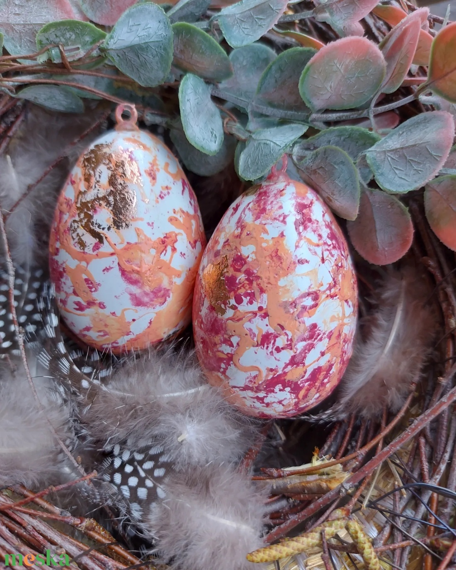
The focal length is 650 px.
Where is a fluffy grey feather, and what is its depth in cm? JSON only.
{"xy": [168, 412], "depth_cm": 17.5}
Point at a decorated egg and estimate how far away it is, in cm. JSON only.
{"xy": [275, 301], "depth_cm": 16.4}
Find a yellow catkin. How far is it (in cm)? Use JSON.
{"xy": [296, 542], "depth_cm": 15.2}
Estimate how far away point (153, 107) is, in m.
0.186
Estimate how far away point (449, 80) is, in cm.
16.3
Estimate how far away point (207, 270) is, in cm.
17.3
